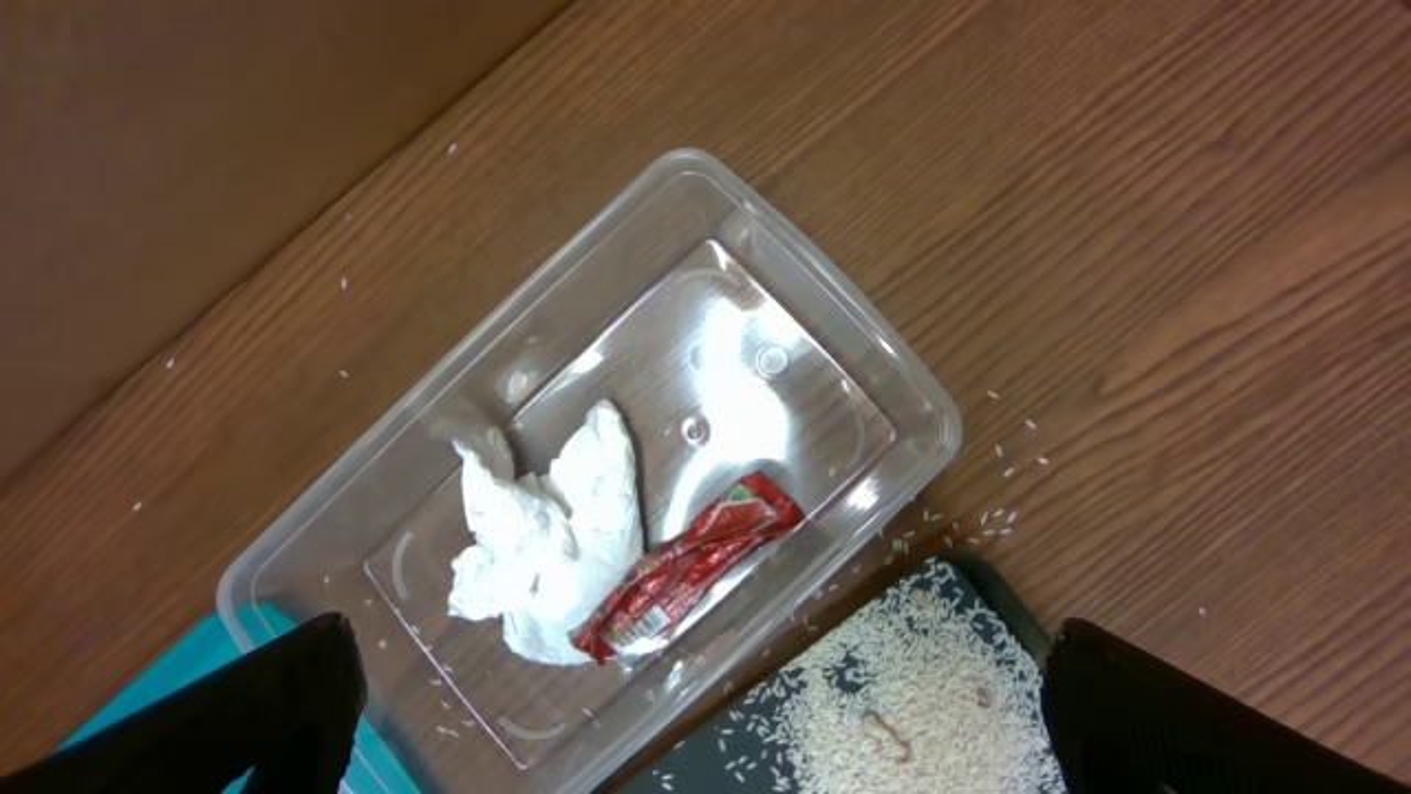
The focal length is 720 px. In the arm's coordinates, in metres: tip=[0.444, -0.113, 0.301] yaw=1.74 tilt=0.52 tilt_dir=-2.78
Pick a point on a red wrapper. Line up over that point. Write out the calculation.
Red wrapper: at (752, 514)
Going straight down, the gripper lands at: (761, 502)
Gap right in the image ≈ -0.004 m
Gap up in the image ≈ -0.006 m
Image right, in the arm's axes = (cos(yaw), sin(yaw)) = (cos(1.74), sin(1.74)) = (-0.168, 0.986)
Image up, in the arm's axes = (-sin(yaw), cos(yaw)) = (-0.986, -0.168)
Move = gap right * image right + gap up * image up = -0.004 * (-0.168, 0.986) + (-0.006) * (-0.986, -0.168) = (0.007, -0.003) m
Target = tip + move = (0.444, -0.113) + (0.007, -0.003) = (0.451, -0.116) m
Length of the move = sqrt(0.007^2 + (-0.003)^2) = 0.008 m
Lined up before moving (within 0.02 m)? 0.008 < 0.02, so yes
